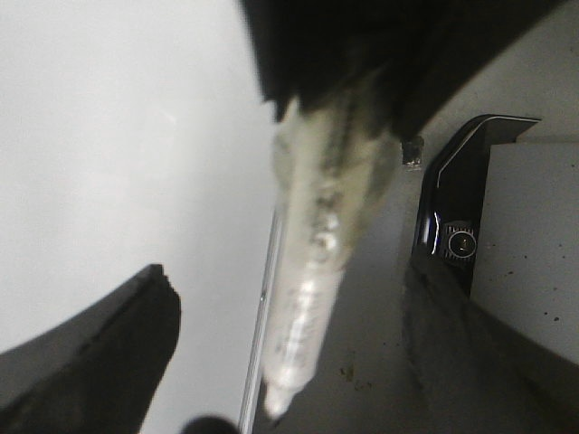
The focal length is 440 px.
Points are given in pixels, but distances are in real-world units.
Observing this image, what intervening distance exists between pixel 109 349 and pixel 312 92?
0.061 metres

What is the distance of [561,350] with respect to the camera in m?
0.570

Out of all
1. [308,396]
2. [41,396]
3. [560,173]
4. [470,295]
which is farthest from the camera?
[308,396]

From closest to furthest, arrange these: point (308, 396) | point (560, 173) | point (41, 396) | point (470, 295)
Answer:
point (41, 396) → point (560, 173) → point (470, 295) → point (308, 396)

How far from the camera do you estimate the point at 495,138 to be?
0.861 metres

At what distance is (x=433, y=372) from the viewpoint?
0.326ft

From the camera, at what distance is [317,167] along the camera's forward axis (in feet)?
0.301

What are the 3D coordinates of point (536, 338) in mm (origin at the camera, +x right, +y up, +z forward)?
(340, -196, 620)

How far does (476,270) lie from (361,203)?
782 millimetres

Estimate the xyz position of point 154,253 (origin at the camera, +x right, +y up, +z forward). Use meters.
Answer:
(-0.109, -0.045, 0.356)

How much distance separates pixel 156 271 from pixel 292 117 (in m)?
0.051

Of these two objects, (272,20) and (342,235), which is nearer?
(272,20)

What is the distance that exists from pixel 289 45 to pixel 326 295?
5.6 cm

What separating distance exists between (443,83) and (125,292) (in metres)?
0.077

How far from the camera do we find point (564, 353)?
56.6 centimetres

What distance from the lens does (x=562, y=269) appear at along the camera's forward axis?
0.593m

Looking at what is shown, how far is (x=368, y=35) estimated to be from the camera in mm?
71

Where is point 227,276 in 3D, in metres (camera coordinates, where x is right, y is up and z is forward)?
(-0.049, -0.062, 0.346)

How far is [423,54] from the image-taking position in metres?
0.072

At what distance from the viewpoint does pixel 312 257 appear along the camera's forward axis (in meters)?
0.098

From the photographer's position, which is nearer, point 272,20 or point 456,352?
point 272,20

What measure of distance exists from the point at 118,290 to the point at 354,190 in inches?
2.17
